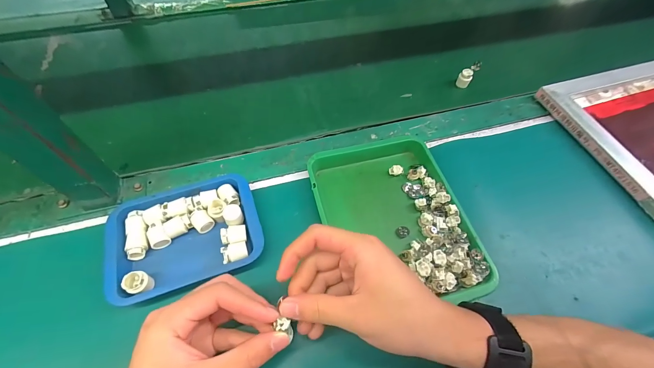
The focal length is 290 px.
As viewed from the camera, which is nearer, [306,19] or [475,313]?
[475,313]

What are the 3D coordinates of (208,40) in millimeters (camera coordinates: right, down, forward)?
(-224, -271, 548)

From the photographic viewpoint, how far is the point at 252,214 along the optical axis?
33.3 cm

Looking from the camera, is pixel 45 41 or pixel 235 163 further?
pixel 45 41

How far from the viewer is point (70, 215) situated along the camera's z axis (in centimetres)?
34.8

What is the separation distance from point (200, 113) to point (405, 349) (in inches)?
16.31

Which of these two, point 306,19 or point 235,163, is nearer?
point 235,163

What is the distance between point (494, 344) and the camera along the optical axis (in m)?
0.214

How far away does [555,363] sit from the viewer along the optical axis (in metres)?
0.241

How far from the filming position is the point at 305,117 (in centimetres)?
44.9

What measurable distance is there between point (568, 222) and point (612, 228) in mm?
53

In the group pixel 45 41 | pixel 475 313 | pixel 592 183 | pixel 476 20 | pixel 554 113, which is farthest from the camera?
pixel 476 20

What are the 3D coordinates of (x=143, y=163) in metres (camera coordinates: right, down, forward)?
(-0.253, -0.029, 0.401)

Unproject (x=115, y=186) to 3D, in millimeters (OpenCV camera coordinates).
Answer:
(-259, 3, 354)

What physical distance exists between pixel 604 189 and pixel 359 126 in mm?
338

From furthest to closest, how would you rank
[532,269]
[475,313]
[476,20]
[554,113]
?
[476,20] → [554,113] → [532,269] → [475,313]

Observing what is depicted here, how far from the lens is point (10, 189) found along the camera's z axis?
0.371 meters

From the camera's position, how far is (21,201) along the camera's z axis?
1.155 ft

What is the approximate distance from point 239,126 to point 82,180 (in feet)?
0.660

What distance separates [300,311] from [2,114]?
276 mm

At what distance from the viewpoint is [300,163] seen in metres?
0.401

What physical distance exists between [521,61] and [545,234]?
0.337 m

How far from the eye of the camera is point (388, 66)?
1.687ft
